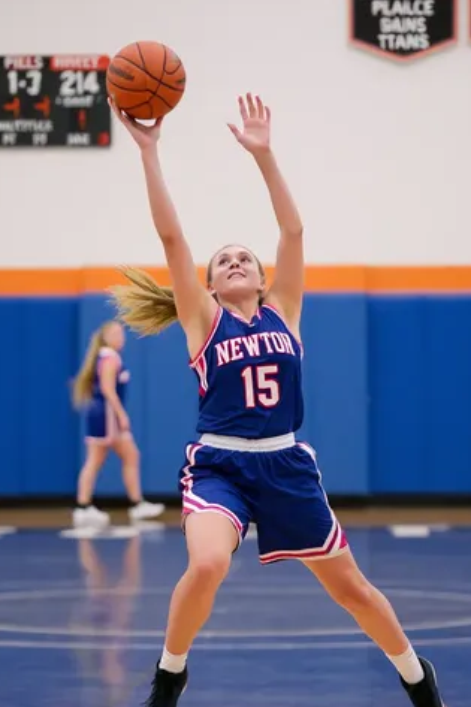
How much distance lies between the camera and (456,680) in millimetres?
11891

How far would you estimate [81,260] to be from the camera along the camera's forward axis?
26.8 metres

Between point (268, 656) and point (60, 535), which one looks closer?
point (268, 656)

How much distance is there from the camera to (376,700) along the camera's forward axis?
439 inches

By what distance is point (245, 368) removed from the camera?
8.95 meters

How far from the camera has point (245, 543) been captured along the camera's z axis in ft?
73.3

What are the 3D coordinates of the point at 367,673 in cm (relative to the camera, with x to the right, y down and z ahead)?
(59, 142, 1226)

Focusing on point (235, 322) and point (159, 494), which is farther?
point (159, 494)

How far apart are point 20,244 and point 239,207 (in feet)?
7.13

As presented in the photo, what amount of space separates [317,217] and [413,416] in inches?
84.2

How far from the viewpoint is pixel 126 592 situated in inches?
658

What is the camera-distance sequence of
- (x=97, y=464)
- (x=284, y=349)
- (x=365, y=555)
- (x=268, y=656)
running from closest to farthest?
1. (x=284, y=349)
2. (x=268, y=656)
3. (x=365, y=555)
4. (x=97, y=464)

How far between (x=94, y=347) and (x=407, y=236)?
171 inches

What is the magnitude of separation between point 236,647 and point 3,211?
1378 cm

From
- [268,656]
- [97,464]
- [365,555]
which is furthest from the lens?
[97,464]

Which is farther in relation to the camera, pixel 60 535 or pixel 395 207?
pixel 395 207

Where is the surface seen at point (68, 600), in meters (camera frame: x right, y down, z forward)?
(-0.99, 1.46, 16.32)

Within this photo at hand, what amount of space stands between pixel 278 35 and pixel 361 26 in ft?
2.63

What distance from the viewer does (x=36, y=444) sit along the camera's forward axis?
26896 mm

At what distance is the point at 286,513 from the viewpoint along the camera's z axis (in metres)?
8.75

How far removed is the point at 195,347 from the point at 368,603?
1.03 meters

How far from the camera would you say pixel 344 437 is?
26.4m

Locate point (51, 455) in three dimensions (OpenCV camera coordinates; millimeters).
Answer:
(-1797, 993, 26896)
